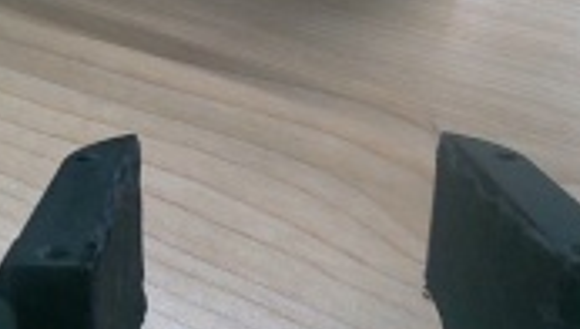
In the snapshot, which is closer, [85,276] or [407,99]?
[85,276]

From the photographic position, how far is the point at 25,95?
20.5 cm

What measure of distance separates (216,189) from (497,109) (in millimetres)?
75

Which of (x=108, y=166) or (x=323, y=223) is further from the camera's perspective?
(x=323, y=223)

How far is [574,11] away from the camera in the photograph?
21.6 centimetres

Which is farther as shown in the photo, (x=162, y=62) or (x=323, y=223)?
(x=162, y=62)

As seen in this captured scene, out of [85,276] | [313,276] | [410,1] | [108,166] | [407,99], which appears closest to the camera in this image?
[85,276]

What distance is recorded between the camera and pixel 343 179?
17.8 cm

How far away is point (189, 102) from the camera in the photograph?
19.9 cm

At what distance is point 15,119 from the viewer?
0.199 meters

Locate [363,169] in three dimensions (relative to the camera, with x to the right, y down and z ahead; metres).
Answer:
(0.018, 0.001, 0.180)

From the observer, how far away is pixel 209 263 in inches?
6.43

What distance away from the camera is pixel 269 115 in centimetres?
19.4

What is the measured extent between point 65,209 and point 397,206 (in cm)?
10.4

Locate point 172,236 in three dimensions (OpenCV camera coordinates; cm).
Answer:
(-2.8, 1.7, 16.9)

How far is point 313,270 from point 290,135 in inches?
1.64

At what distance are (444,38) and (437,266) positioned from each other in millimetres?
113

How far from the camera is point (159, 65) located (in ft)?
0.691

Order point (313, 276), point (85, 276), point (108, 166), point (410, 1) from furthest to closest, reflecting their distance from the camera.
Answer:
point (410, 1), point (313, 276), point (108, 166), point (85, 276)

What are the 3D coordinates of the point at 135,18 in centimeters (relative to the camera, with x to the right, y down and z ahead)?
(-4.9, -4.6, 22.7)

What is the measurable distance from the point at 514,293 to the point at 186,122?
125mm

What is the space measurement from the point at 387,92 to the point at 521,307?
0.396 feet

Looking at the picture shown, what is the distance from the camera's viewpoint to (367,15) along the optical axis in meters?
0.221
